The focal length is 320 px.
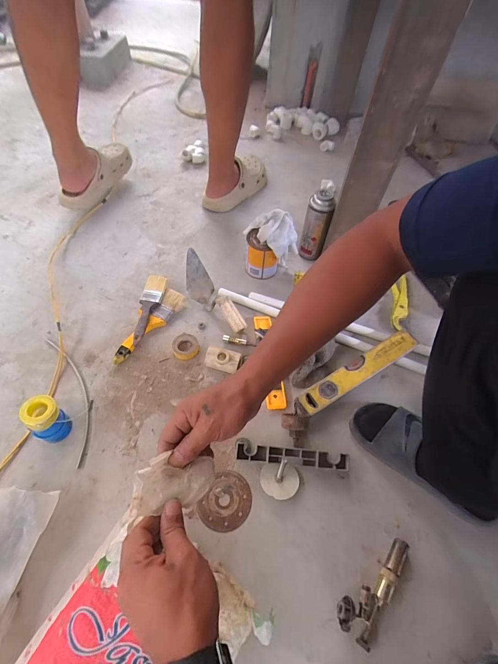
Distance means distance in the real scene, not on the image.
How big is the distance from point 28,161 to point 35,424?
1.127 meters

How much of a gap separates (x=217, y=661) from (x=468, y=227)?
0.388 m

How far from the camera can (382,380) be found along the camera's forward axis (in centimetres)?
68.8

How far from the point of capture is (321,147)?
4.133 ft

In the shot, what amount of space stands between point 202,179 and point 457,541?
1.167 m

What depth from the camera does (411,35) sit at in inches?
17.94

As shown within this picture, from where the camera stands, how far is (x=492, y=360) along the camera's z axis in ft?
0.987

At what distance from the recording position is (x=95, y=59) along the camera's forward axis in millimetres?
1808

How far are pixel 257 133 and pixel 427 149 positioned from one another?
674 millimetres

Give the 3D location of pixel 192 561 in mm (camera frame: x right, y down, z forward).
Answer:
(-49, 197, 275)

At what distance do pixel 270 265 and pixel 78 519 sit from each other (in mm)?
642

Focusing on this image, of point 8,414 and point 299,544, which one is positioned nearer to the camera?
point 299,544

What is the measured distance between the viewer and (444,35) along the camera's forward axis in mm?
462

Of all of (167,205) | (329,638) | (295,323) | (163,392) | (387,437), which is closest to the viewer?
(295,323)

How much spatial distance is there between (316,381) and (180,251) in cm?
51.6

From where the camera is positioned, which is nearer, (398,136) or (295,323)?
(295,323)

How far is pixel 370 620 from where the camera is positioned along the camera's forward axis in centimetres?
46.1

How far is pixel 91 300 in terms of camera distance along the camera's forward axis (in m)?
0.787

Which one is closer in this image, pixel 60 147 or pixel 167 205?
pixel 60 147

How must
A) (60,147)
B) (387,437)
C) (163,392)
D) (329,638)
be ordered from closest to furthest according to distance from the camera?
(329,638) → (387,437) → (163,392) → (60,147)

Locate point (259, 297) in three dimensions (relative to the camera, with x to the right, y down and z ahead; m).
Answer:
(0.026, -0.083, 0.785)

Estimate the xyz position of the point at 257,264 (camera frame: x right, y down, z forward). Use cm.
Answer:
(2.2, -16.7, 80.2)

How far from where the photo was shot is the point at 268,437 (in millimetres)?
594
